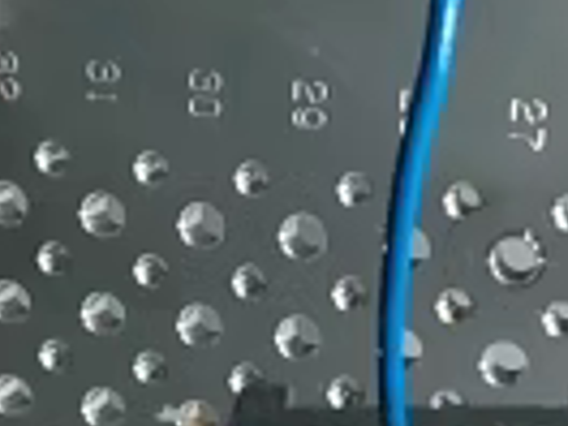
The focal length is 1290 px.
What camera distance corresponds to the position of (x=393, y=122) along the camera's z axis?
23.4 cm

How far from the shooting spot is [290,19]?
0.773 feet

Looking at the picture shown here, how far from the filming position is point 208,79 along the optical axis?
24.2cm

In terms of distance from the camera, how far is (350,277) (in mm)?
242

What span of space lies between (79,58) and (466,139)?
0.244 feet

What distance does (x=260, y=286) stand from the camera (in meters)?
0.248

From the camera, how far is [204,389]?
0.839 feet

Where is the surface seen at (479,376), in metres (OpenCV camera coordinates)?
(0.036, 0.030, 0.238)

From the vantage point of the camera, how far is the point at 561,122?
22.5 centimetres

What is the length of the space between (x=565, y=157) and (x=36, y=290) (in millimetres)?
108

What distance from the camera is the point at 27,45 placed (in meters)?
0.252

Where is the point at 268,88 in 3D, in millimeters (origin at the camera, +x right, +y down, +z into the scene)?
(-3, -23, 239)

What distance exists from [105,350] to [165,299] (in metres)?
0.017

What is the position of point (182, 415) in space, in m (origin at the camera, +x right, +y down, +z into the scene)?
(-0.020, 0.040, 0.258)

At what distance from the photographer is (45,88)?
0.253 meters
